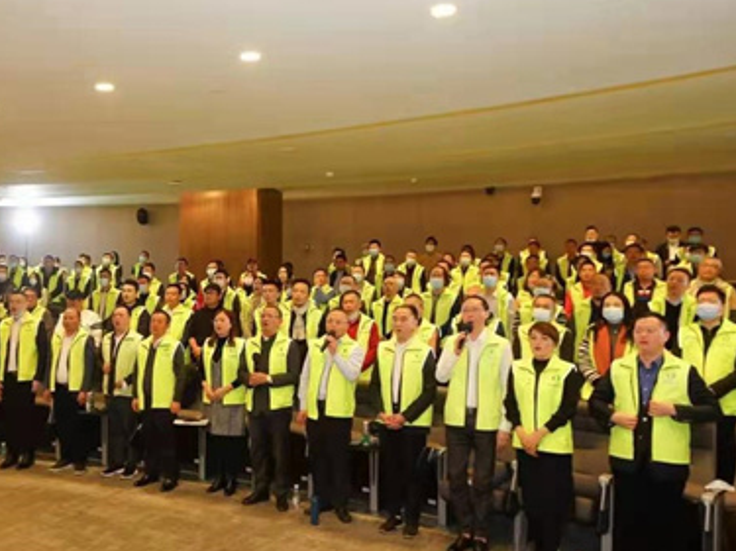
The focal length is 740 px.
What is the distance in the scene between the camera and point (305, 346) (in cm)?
706

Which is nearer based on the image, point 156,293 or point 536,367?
point 536,367

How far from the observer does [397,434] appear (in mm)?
6188

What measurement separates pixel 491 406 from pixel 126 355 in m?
3.74

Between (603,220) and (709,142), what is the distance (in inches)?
208

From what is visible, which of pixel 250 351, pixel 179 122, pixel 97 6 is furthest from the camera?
pixel 179 122

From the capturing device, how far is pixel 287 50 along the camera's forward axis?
20.0 feet

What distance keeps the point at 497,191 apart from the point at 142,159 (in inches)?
349

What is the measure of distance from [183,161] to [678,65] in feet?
24.5

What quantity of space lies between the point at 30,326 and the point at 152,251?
13380mm

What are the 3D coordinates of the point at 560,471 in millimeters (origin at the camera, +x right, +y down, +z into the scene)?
(1222, 1299, 5275)

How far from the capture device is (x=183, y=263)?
13.7 meters

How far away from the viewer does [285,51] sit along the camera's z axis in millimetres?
6136

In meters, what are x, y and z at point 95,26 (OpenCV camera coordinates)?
(-2.03, -1.86, 5.25)

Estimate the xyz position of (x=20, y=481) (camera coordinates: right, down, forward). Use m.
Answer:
(-3.48, 2.08, 6.97)

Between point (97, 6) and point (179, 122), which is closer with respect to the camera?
point (97, 6)

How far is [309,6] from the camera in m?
5.09

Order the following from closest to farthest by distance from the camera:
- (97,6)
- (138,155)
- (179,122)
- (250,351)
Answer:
(97,6)
(250,351)
(179,122)
(138,155)

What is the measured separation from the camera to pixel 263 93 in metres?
7.54

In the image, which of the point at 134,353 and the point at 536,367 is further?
the point at 134,353

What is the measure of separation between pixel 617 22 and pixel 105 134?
6340mm

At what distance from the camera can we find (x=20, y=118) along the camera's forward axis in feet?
27.1

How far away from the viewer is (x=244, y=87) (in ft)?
23.8
